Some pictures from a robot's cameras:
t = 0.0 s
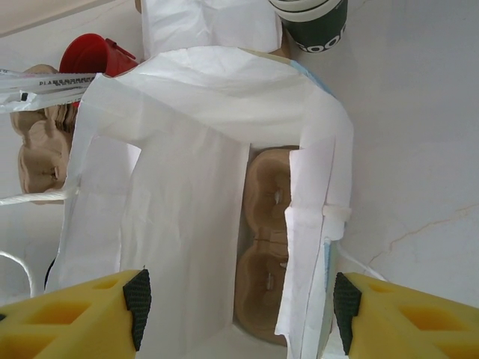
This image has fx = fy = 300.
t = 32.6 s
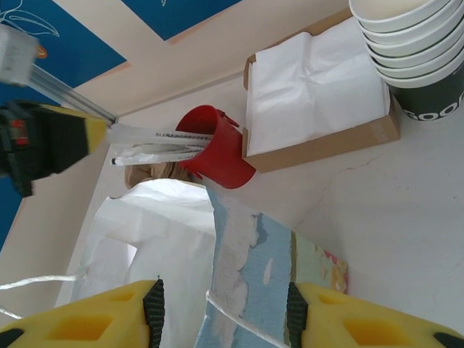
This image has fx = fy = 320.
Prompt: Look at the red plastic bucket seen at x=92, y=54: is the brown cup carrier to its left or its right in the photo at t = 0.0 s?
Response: Right.

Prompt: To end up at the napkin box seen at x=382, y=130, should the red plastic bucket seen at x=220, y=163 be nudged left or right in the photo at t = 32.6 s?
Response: Right.

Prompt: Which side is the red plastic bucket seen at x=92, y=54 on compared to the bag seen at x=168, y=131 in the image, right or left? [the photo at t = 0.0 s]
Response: Left.

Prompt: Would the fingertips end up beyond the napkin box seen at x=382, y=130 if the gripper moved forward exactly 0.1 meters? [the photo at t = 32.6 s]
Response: No.

